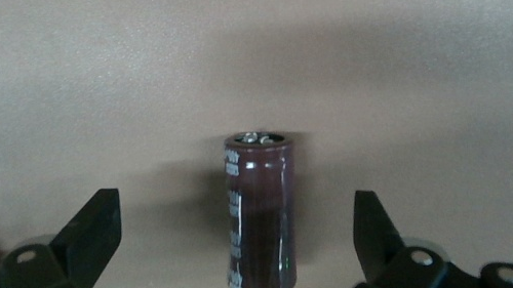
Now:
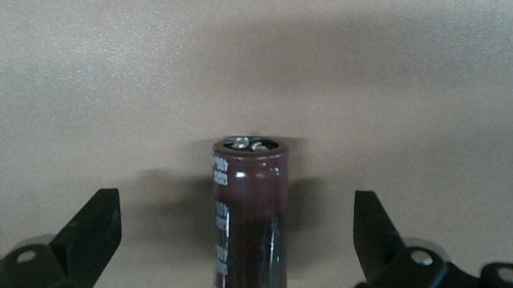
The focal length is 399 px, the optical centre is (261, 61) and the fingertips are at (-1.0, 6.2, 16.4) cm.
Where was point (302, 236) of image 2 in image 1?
[309, 223]
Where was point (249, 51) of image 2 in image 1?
[255, 54]
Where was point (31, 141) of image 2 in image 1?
[58, 142]
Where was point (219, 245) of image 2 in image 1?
[232, 231]
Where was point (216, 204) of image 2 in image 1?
[229, 193]
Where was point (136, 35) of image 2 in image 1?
[151, 42]
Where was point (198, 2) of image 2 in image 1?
[207, 10]
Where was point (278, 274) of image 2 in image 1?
[287, 258]
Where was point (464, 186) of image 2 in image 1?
[459, 173]
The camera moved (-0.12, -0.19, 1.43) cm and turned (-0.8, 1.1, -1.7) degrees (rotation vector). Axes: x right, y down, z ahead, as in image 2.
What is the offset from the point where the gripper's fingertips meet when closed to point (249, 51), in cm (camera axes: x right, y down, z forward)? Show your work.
Match in image 1: (255, 54)
Lens distortion: small
With the camera's turn undone = (255, 54) rotated by (0.8, -1.1, 1.7) degrees = (248, 48)
Shift in y = 48 − 51 = -3 px, too small to triangulate
Depth ≈ 16.7 cm
Right of the camera = (x − centre x) × depth ÷ focal length = (249 − 261) × 16.7 ÷ 399 = -0.5 cm
Down from the camera = (y − centre y) × depth ÷ focal length = (51 − 61) × 16.7 ÷ 399 = -0.4 cm
Offset = (right, down, depth) − fingertips = (-0.5, -0.4, 16.7) − (-1.0, 6.2, 16.4) = (0.5, -6.6, 0.3) cm
Is that point where the fingertips would close? no
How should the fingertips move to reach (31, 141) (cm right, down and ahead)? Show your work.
Match in image 1: (58, 142)
Lens distortion: small
With the camera's turn undone = (58, 142) rotated by (0.8, -1.1, 1.7) degrees = (47, 131)
Shift in x = 47 − 31 = 16 px
Pixels from centre = 47 − 261 = -214 px
Depth = (focal length × move right − pixels from centre × move ahead) ÷ shift = (399 × (-0.12) − (-214) × 1.43) ÷ 16 = (-47.88 − (-306.02)) ÷ 16 = 258.14 ÷ 16 = 16.1 cm
Right of the camera = (x − centre x) × depth ÷ focal length = (31 − 261) × 16.1 ÷ 399 = -9.3 cm
Down from the camera = (y − centre y) × depth ÷ focal length = (141 − 61) × 16.1 ÷ 399 = 3.2 cm
Offset = (right, down, depth) − fingertips = (-9.3, 3.2, 16.1) − (-1.0, 6.2, 16.4) = (-8.3, -3.0, -0.3) cm
Is that point where the fingertips would close? no
